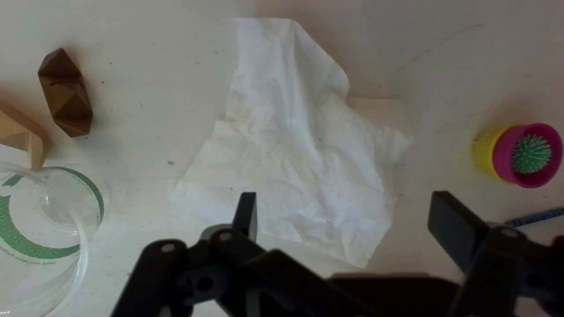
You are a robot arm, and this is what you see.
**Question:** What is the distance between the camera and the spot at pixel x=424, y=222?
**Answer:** About 33.9 centimetres

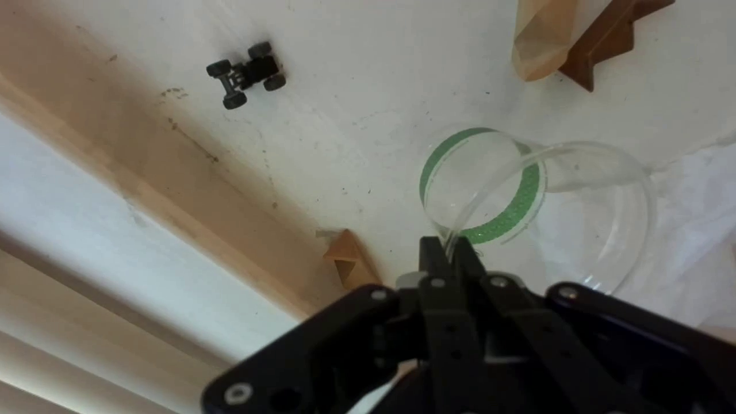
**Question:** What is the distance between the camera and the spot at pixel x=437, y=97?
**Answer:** About 27.2 centimetres

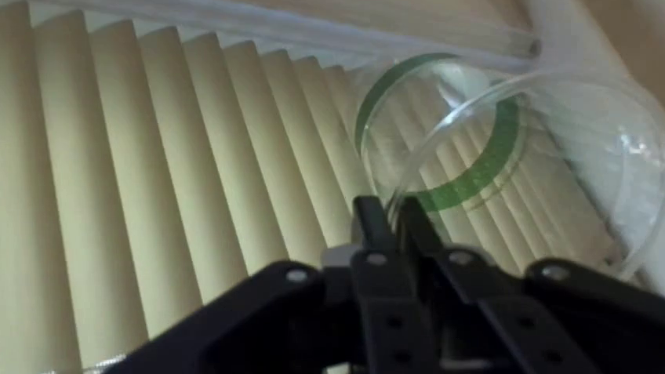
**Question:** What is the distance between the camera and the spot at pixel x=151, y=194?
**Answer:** About 19.2 centimetres

